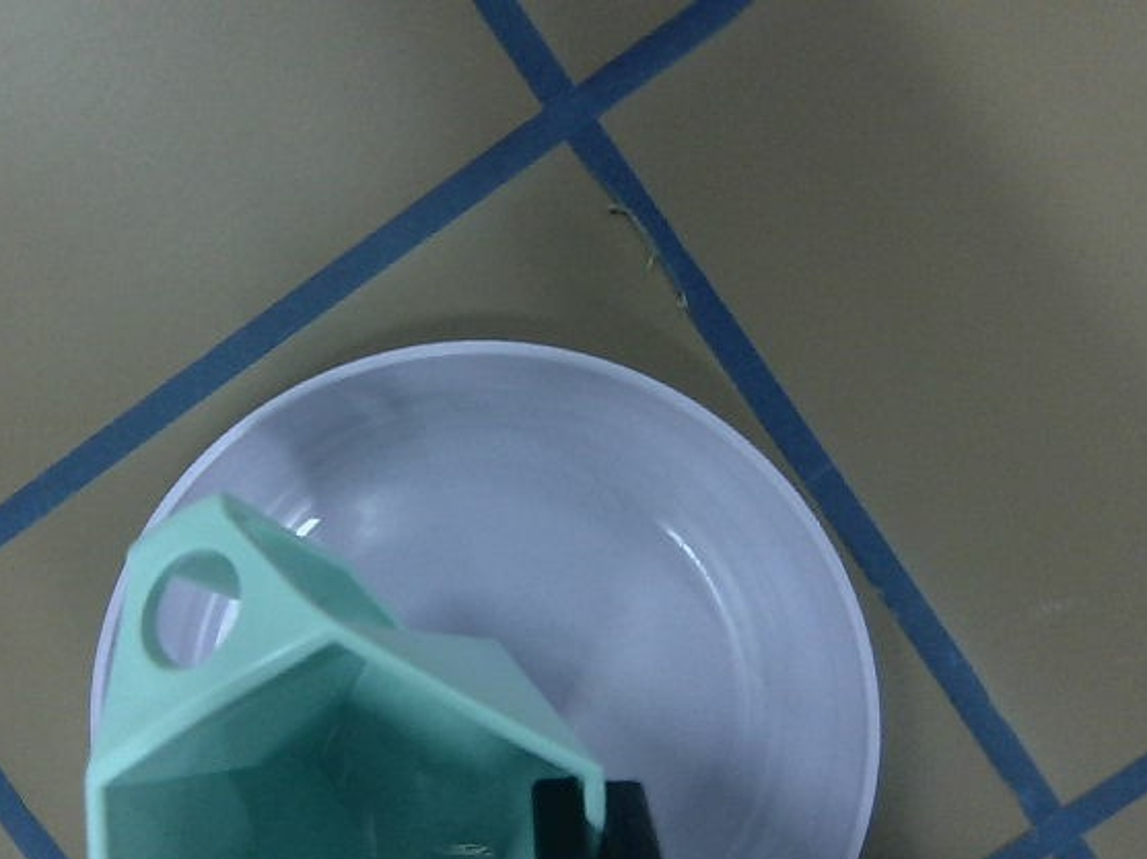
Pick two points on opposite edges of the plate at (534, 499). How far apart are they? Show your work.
True size ~ 17.3 cm
Opposite edges: (304, 383), (876, 772)
Size in the image = sqrt((876 - 304)**2 + (772 - 383)**2) = 692 px
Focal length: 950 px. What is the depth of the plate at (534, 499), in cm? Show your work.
Depth = focal length * true size / size in the image = 950 * 17.3 / 692 = 23.8 cm
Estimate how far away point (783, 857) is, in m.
0.253
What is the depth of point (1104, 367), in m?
0.255
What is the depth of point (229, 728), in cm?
16.5
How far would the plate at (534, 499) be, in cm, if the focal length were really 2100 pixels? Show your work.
Depth = focal length * true size / size in the image = 2100 * 17.3 / 692 = 52.5 cm
